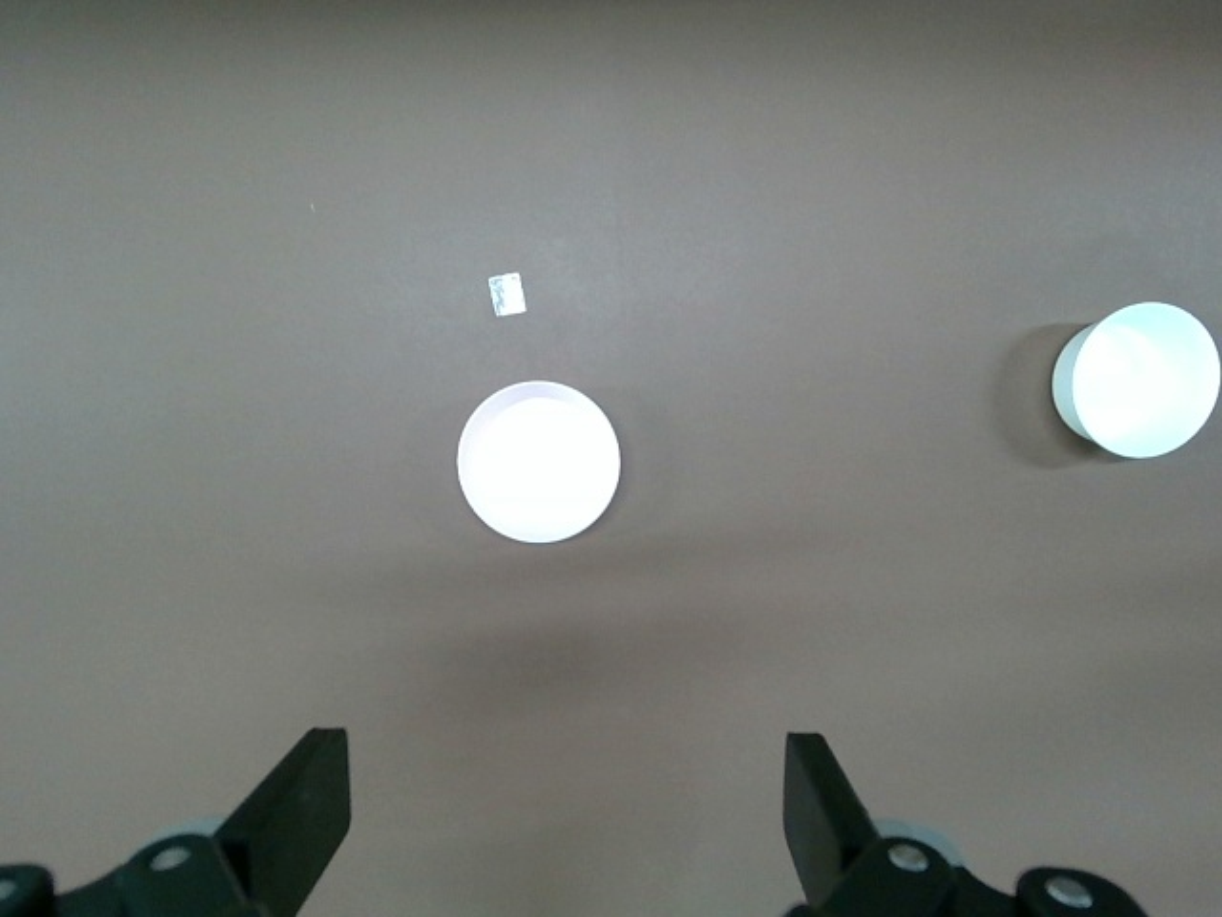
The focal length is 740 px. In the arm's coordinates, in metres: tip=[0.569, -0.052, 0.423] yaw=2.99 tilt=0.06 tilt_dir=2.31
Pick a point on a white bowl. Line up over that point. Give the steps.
White bowl: pixel (537, 447)
Where the gripper would land: (579, 478)
Error right in the picture ≈ -0.032 m
Error up in the picture ≈ 0.024 m
Picture right, in the arm's axes = (cos(yaw), sin(yaw)) = (cos(2.99), sin(2.99)) = (-0.989, 0.151)
Picture up, in the arm's axes = (-sin(yaw), cos(yaw)) = (-0.151, -0.989)
Move = error right × picture right + error up × picture up = -0.032 × (-0.989, 0.151) + 0.024 × (-0.151, -0.989) = (0.028, -0.029) m
Target = tip + move = (0.569, -0.052) + (0.028, -0.029) = (0.597, -0.081) m
Length of the move = √(0.028² + (-0.029)²) = 0.040 m
Lined up before moving (within 0.02 m)? 0.040 ≥ 0.02, so no
